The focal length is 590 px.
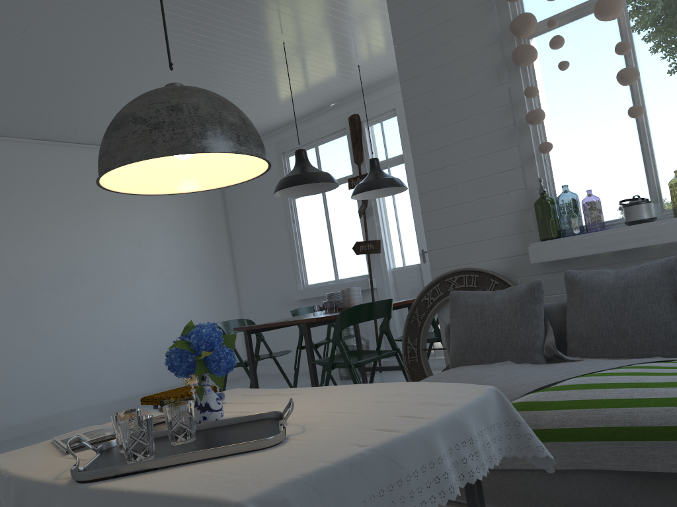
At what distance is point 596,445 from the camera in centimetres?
235

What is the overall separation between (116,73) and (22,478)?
17.1ft

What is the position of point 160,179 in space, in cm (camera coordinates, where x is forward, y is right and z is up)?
(231, -70, 33)

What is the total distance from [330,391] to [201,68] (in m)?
4.85

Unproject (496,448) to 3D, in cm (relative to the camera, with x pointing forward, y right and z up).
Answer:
(192, 52, -61)

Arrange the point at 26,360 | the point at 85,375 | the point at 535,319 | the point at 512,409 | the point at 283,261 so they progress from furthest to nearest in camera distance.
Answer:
the point at 283,261 → the point at 85,375 → the point at 26,360 → the point at 535,319 → the point at 512,409

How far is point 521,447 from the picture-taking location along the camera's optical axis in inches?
75.6

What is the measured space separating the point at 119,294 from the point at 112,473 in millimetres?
7100

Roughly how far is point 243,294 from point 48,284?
3042 mm

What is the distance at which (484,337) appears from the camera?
350 centimetres

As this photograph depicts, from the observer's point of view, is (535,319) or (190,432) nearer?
(190,432)

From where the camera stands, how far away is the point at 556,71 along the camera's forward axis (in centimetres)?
386

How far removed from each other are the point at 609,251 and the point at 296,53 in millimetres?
4022

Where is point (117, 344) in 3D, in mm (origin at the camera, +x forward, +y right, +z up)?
(8041, -3033, -1101)

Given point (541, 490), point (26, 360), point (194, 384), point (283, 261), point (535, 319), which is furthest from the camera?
point (283, 261)

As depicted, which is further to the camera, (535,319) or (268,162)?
(535,319)

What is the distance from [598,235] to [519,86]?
3.80 ft

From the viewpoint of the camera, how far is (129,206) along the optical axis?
8.49 meters

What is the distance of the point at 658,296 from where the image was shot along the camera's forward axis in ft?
9.85

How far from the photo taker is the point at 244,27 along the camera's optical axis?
214 inches

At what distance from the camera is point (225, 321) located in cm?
611

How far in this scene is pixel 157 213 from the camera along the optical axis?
8.82 meters

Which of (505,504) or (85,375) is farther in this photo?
(85,375)
